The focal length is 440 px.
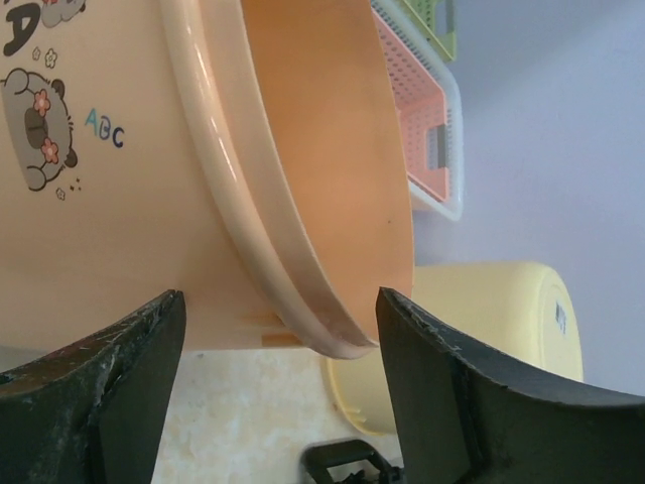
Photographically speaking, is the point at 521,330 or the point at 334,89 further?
the point at 521,330

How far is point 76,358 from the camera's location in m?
0.086

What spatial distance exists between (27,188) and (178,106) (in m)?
0.070

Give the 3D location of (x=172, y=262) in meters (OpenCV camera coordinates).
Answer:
(-0.048, 0.007, 0.138)

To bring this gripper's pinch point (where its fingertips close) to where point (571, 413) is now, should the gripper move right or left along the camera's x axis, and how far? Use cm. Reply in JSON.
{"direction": "right", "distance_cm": 4.4}

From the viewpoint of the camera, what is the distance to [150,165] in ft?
0.406

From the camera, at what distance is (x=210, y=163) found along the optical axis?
0.112 metres

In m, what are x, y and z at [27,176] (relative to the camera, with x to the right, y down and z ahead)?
(-0.100, -0.022, 0.141)

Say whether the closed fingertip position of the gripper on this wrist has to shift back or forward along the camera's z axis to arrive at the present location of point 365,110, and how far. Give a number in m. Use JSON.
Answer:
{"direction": "forward", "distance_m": 0.154}

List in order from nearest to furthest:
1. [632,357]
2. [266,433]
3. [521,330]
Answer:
[521,330]
[266,433]
[632,357]

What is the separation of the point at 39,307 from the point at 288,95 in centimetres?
20.3

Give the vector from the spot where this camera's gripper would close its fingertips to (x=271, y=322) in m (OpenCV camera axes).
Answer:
(-0.002, 0.006, -0.001)

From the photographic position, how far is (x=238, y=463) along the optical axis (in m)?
0.436

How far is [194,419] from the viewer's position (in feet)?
1.328

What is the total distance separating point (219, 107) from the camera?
109mm

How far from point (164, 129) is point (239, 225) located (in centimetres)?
3.4

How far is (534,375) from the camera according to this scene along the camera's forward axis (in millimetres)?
84

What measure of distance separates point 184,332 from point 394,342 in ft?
0.231

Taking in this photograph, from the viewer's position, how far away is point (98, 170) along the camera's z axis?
13.0 cm

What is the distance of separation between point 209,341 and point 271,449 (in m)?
0.362

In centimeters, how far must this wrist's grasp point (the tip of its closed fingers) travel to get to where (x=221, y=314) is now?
2.1

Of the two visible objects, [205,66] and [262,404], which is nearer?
[205,66]

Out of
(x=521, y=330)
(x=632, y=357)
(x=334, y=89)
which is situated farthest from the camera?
(x=632, y=357)

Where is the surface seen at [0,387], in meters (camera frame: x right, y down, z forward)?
(-0.054, 0.024, 0.068)

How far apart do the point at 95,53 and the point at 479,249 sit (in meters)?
0.683

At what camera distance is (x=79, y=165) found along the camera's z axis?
0.433 feet

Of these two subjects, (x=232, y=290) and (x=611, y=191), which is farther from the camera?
(x=611, y=191)
